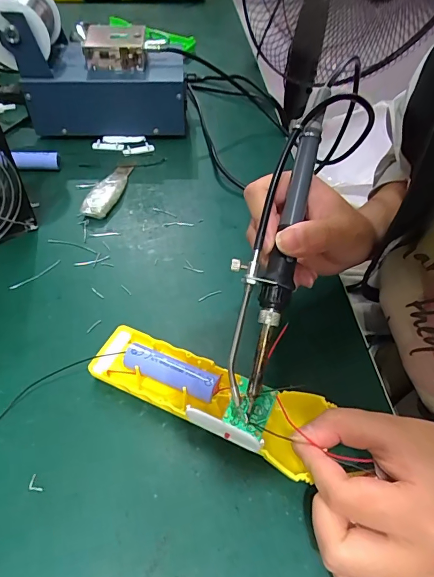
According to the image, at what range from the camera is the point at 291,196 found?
10.09 inches

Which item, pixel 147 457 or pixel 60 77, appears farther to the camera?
pixel 60 77

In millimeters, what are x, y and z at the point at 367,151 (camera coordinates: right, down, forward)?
(288, -263, 774)

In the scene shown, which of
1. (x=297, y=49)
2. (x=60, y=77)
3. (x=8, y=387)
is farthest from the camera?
(x=297, y=49)

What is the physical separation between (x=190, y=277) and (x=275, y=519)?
0.194m

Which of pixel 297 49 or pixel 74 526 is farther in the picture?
pixel 297 49

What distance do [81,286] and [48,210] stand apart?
111mm

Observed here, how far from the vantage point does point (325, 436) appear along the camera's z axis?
22.4 cm

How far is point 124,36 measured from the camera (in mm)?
441

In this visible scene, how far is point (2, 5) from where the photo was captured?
14.80 inches

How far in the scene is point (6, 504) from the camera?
0.232 metres

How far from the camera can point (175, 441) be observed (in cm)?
26.2

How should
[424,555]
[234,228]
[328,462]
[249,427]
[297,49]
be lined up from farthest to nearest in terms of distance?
[297,49] > [234,228] > [249,427] > [328,462] > [424,555]

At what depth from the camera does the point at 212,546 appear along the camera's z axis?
227 mm

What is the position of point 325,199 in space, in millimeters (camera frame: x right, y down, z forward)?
(72, -60, 270)

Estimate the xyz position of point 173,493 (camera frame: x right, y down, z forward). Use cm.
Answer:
(-2.6, 12.4, 24.2)

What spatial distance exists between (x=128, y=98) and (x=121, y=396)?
339mm

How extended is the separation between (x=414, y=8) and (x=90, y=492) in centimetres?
73.3

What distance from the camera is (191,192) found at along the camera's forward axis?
0.427m

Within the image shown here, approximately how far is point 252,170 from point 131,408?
301 mm

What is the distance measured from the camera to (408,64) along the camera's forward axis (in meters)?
0.701

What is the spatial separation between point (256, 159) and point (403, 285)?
0.753ft

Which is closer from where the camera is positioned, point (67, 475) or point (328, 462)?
point (328, 462)
